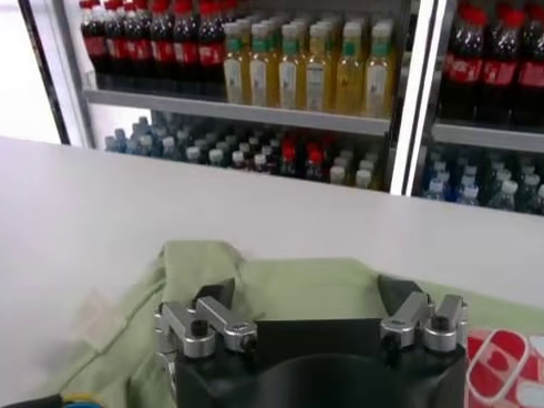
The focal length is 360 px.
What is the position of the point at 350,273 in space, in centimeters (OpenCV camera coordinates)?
(5.6, 4.9, 25.2)

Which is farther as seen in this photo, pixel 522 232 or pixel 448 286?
pixel 522 232

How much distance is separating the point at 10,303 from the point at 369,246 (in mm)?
265

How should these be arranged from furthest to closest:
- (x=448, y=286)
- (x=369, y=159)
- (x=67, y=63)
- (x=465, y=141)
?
1. (x=67, y=63)
2. (x=369, y=159)
3. (x=465, y=141)
4. (x=448, y=286)

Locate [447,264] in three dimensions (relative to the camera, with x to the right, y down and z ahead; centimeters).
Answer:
(13.9, 4.8, 27.8)

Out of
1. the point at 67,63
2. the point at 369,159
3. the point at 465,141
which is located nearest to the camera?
the point at 465,141

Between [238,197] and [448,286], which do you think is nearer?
[448,286]

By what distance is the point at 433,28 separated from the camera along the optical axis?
64.6cm

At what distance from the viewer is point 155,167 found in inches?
17.39

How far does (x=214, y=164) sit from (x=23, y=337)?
2.893 feet

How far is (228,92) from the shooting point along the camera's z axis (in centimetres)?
97.3

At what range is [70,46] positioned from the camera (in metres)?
1.84

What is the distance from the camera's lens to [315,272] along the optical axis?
0.26 meters

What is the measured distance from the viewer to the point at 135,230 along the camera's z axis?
32.9 centimetres

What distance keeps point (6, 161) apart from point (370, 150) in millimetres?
890

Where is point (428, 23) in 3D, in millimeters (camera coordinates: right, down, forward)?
(287, -331, 645)

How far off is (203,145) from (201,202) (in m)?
0.81

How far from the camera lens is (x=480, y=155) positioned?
100.1cm

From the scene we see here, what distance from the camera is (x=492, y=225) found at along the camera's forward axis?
1.058ft

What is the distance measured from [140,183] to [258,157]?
0.64m

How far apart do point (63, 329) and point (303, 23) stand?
86.3 cm

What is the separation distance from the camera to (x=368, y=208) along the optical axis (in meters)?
0.35

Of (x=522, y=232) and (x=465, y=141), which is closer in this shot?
(x=522, y=232)
